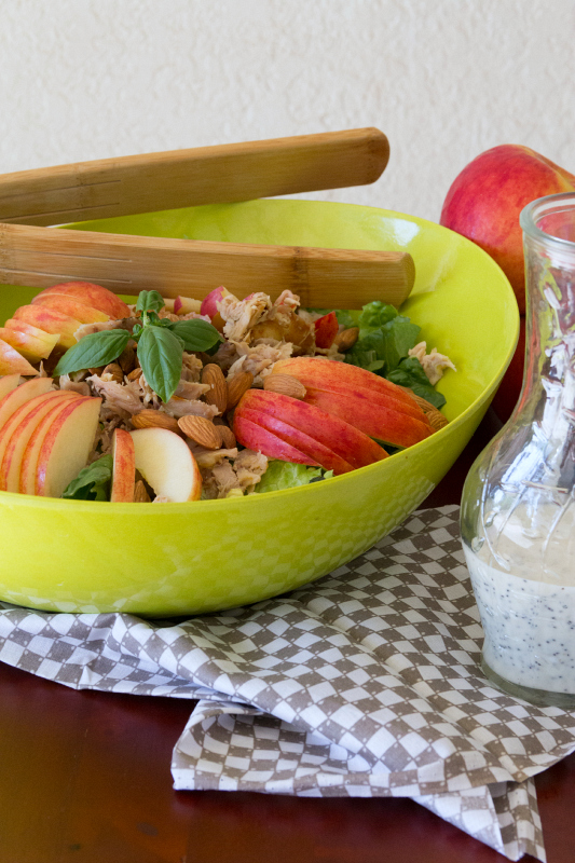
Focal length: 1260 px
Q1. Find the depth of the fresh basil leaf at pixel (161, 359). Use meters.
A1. 0.621

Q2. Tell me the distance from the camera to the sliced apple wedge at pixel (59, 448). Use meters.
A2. 0.597

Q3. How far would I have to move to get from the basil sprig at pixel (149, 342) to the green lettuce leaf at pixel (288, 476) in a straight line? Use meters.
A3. 0.096

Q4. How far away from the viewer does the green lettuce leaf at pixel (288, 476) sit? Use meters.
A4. 0.628

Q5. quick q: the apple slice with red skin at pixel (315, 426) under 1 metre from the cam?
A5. yes

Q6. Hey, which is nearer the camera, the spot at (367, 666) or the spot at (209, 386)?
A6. spot at (367, 666)

